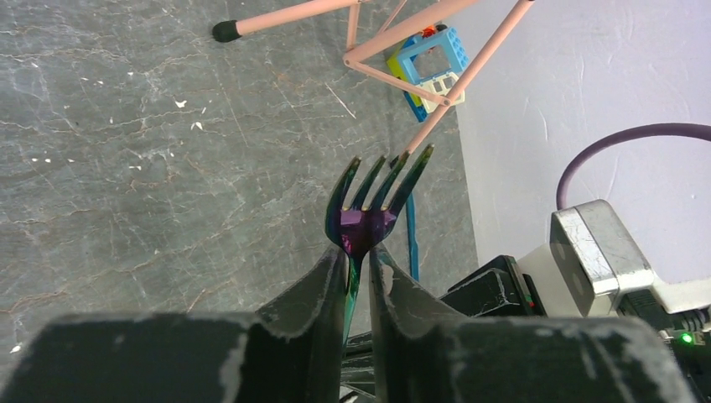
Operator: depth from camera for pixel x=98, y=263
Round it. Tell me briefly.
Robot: Approximately 0.28 m.
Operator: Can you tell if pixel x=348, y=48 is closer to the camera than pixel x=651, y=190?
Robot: yes
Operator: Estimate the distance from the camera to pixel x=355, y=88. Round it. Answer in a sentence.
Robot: The camera is 0.55 m from pixel x=355, y=88.
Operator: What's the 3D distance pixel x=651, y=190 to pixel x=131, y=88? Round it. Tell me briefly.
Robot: Around 0.76 m.
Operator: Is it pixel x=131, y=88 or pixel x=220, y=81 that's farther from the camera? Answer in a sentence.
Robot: That's pixel x=220, y=81.
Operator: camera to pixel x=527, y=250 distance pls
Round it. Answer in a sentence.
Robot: Pixel x=527, y=250 sits about 0.75 m away.
